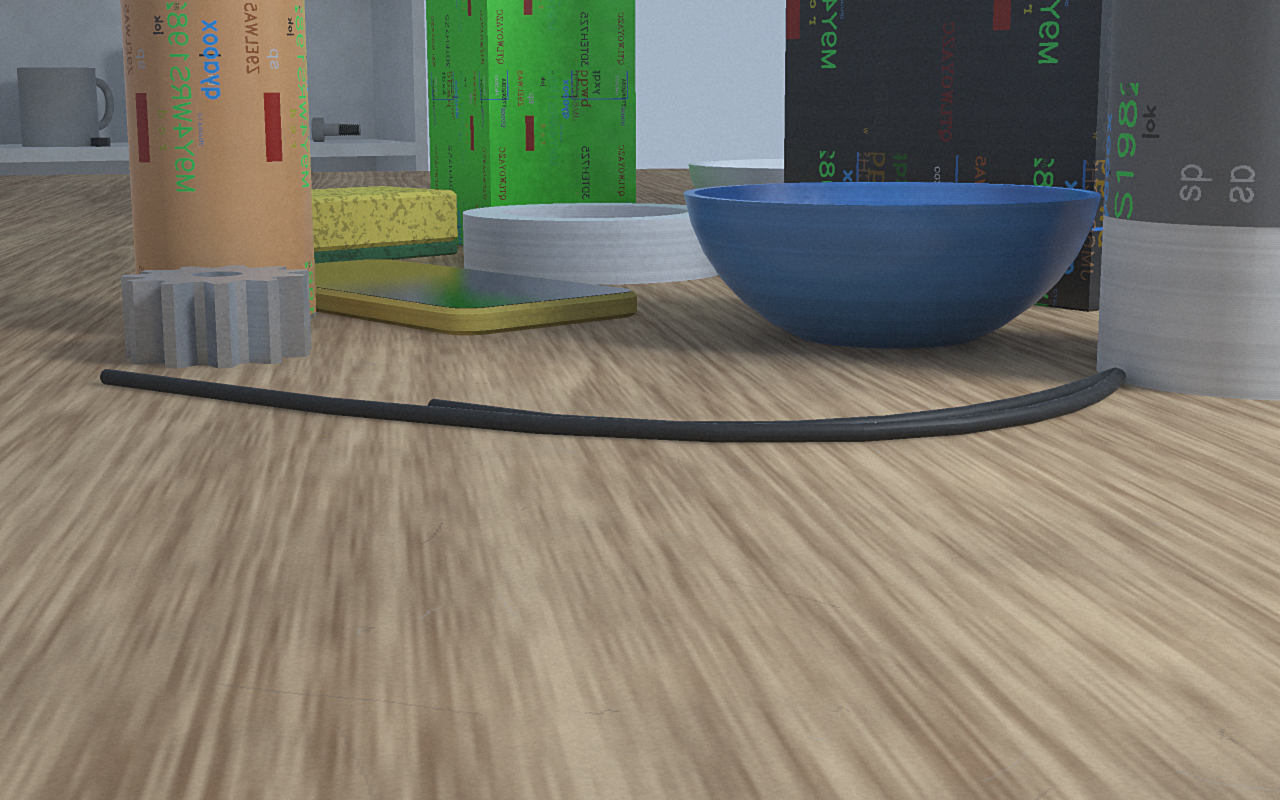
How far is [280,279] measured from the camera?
45.7 centimetres

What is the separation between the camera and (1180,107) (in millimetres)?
392

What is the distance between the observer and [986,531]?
10.82 inches

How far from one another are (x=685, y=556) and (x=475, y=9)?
1.794 feet

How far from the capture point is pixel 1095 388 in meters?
0.39

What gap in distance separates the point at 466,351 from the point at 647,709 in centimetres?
28.4

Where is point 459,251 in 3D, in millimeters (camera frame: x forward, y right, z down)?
(774, -83, -68)

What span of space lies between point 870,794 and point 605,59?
0.64 m

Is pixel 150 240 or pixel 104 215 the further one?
pixel 104 215

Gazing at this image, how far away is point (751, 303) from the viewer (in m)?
0.48

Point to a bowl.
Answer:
[890,255]

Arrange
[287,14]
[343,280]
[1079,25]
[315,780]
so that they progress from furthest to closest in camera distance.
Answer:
[343,280], [1079,25], [287,14], [315,780]

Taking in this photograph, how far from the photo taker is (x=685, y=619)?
0.23 m

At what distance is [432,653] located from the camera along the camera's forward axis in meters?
0.22

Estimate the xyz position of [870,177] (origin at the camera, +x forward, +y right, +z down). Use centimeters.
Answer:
(62.3, 8.5, -8.2)

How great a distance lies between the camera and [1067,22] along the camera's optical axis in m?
0.54

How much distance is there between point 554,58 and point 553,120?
1.10 inches

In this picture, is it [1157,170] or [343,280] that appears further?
[343,280]

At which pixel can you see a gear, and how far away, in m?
[216, 316], 0.440 m
